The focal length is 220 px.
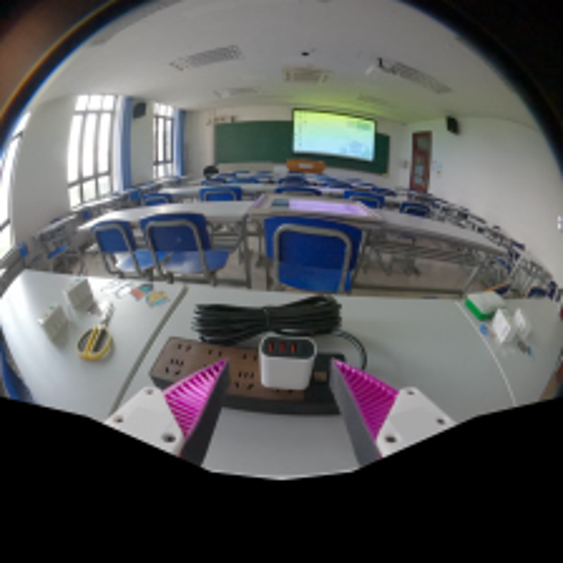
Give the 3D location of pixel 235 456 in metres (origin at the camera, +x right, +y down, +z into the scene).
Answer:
(-0.046, 0.174, 0.160)

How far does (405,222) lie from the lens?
3.321 feet

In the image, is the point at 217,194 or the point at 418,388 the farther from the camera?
the point at 217,194

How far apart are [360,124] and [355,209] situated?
6.28m

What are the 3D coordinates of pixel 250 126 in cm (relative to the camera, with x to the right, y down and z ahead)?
(-94.5, -456.9, 531.8)

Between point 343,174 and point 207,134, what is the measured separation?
441.2cm

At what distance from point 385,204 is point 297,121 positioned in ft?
16.94

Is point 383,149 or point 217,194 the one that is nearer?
point 217,194

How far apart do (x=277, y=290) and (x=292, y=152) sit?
6.04m

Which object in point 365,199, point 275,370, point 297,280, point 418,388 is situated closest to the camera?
point 275,370

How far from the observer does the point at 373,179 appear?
19.774ft

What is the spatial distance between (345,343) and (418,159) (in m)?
6.87

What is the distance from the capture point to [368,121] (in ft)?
16.45

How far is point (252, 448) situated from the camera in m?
0.17

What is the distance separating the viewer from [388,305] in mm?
394

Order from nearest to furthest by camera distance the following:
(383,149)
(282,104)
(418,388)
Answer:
(418,388)
(282,104)
(383,149)

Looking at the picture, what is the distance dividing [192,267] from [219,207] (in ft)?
1.22

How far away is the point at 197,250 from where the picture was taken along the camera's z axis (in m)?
1.00

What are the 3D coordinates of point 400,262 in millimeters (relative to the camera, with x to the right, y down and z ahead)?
(1471, -223, 2437)

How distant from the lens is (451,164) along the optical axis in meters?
3.34

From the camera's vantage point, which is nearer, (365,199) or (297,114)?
(365,199)

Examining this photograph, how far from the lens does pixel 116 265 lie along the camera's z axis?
125.1 cm

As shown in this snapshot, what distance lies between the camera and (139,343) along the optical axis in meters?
0.28
